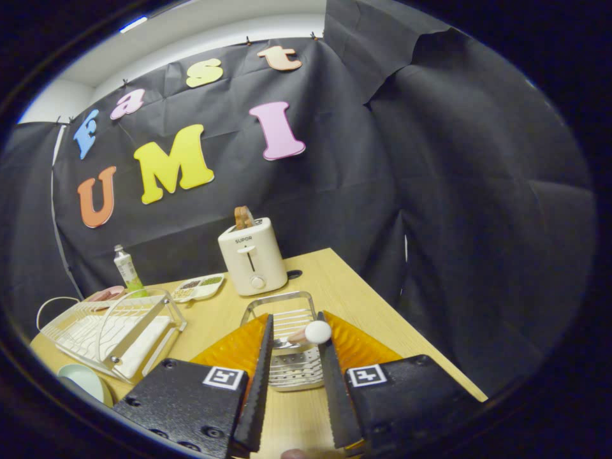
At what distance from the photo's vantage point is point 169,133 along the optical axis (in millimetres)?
609

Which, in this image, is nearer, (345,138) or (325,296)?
(325,296)

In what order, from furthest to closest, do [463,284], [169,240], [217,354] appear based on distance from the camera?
[169,240], [463,284], [217,354]

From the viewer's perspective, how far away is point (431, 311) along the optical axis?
69.2 centimetres

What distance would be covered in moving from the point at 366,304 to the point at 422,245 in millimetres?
548

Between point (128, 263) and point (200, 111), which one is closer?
point (128, 263)

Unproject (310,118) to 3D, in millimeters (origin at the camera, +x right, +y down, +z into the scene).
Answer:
(23, -508, 709)

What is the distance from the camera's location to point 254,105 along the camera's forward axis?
0.66 metres

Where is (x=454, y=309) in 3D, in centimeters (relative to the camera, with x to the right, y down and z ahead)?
(56.5, 33.7, 55.9)

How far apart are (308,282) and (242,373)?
40.4 cm

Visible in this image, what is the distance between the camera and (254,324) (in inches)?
4.90

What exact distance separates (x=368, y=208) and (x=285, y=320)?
0.61 meters

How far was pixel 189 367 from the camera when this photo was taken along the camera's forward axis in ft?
0.18

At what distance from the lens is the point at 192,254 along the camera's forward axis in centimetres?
70.3

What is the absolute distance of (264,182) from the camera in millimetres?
716

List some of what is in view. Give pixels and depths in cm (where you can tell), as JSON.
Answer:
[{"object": "divided snack dish", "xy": [198, 287], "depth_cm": 49.8}, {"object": "small metal wire basket", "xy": [289, 373]}, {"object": "pale green plate", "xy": [87, 380]}, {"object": "pink dish", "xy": [104, 293]}, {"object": "spoon", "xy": [317, 331], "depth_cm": 9.9}, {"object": "cream toaster", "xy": [252, 258], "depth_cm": 40.8}]

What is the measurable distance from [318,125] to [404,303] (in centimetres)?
101.3

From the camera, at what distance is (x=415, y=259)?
77.8 cm
